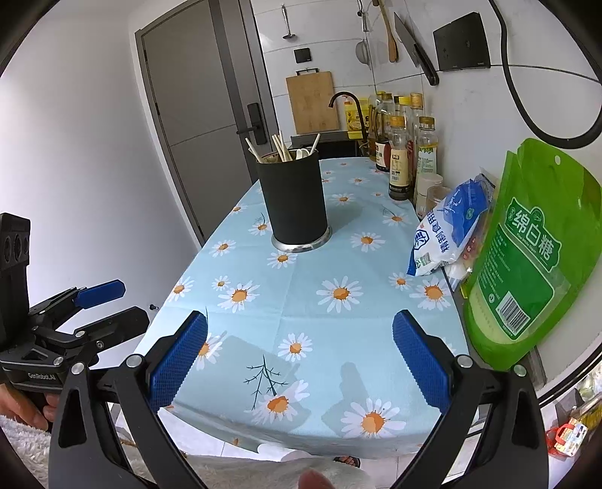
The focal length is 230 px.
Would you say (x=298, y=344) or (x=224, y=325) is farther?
(x=224, y=325)

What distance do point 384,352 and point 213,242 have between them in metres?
0.418

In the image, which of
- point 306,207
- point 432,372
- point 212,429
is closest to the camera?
point 432,372

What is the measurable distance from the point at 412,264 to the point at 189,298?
0.377m

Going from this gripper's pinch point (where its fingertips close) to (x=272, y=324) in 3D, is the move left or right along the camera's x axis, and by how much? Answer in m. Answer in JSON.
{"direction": "left", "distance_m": 0.036}

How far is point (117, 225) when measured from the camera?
1144mm

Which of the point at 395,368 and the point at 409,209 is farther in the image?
the point at 409,209

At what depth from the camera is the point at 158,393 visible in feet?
0.197

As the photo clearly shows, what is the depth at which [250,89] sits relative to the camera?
114.2 cm

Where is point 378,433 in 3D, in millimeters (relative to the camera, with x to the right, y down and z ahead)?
(77, 177, 161)

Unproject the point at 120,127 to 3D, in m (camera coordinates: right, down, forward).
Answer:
(-1.208, -0.833, 1.051)

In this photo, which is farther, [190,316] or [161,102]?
[161,102]

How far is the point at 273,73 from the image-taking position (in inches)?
41.33

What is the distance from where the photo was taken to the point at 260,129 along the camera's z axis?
1293 millimetres

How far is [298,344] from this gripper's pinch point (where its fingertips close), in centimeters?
16.0

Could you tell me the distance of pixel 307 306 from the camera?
1.032 ft

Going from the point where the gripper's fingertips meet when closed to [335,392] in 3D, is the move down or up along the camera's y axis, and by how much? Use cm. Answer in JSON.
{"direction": "down", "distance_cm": 11.4}

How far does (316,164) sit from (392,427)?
0.379 meters

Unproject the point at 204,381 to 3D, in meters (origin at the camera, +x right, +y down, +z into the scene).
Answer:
(-0.117, 0.164, 0.236)

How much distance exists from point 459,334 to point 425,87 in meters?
0.522

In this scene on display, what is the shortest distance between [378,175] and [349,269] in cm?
42.7

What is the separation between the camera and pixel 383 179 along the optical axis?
626 mm

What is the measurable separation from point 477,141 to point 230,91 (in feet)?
4.661

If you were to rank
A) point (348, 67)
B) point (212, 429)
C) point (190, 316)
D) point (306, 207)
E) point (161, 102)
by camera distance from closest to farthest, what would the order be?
point (190, 316)
point (212, 429)
point (306, 207)
point (348, 67)
point (161, 102)

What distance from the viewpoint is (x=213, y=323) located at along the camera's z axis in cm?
31.4

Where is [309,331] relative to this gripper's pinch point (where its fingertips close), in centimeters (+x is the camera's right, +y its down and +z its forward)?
(1.2, 6.7, 15.1)

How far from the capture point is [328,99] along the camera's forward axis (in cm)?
109.8
